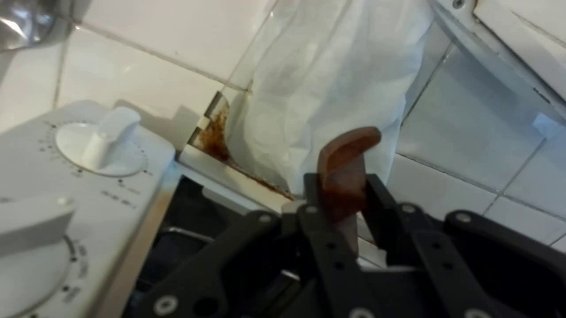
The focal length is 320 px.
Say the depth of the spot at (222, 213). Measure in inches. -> 9.0 in
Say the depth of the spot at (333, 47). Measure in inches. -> 7.5 in
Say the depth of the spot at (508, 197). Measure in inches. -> 10.9 in
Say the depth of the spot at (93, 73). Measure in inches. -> 8.2 in
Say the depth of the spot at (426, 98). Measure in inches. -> 9.1 in
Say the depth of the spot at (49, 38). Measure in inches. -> 7.7 in
